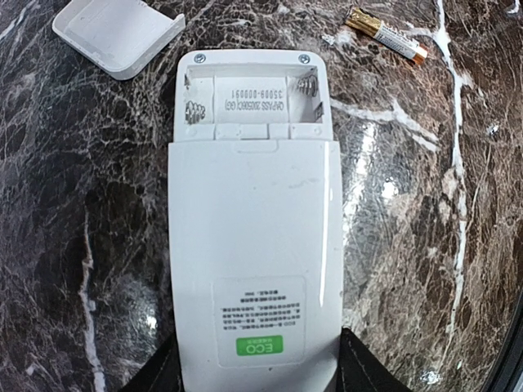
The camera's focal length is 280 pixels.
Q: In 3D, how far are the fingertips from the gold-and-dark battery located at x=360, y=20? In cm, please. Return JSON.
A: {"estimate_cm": 14.7}
